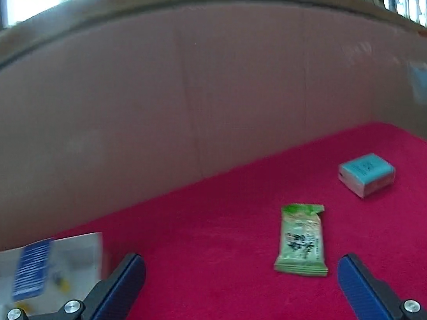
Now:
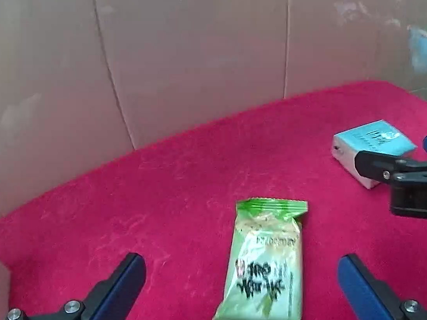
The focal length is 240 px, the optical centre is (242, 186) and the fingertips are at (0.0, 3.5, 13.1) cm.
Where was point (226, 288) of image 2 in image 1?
[282, 248]
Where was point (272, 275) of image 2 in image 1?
[306, 240]
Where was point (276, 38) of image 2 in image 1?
[300, 97]
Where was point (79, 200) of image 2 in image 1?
[170, 207]
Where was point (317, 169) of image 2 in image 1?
[329, 188]
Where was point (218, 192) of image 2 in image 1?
[269, 203]
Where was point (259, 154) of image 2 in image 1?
[292, 180]
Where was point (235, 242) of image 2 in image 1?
[283, 227]
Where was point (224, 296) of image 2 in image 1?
[280, 253]
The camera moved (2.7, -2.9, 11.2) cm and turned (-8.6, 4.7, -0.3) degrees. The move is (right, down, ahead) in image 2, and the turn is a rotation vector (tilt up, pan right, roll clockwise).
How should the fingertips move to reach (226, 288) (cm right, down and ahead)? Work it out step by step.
Match in image 1: (282, 248)
Lens distortion: small
Without the rotation = (282, 248) rotated by (8.6, -4.7, 0.3) degrees = (261, 210)
Disparity in y = 210 − 288 = -78 px
Pixels from centre = 210 − 186 = 24 px
Depth = (focal length × move down − pixels from centre × move ahead) ÷ disparity = (240 × (-2.9) − 24 × 11.2) ÷ (-78) = (-696 − 268.8) ÷ (-78) = -964.8 ÷ (-78) = 12.4 cm
Right of the camera ≈ -0.9 cm
Down from the camera ≈ 5.6 cm
From the fingertips = (right, down, depth) − fingertips = (-0.9, 5.6, 12.4) − (0.0, 3.5, 13.1) = (-0.9, 2.1, -0.7) cm
Between the fingers? no
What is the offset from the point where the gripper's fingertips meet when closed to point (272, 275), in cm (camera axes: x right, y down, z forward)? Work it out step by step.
Match in image 1: (306, 240)
Lens distortion: small
Without the rotation = (306, 240) rotated by (8.6, -4.7, 0.3) degrees = (284, 203)
Disparity in y = 203 − 275 = -72 px
Pixels from centre = 203 − 186 = 17 px
Depth = (focal length × move down − pixels from centre × move ahead) ÷ disparity = (240 × (-2.9) − 17 × 11.2) ÷ (-72) = (-696 − 190.4) ÷ (-72) = -886.4 ÷ (-72) = 12.3 cm
Right of the camera ≈ 1.6 cm
Down from the camera ≈ 4.8 cm
From the fingertips = (right, down, depth) − fingertips = (1.6, 4.8, 12.3) − (0.0, 3.5, 13.1) = (1.6, 1.3, -0.8) cm
Between the fingers? maybe
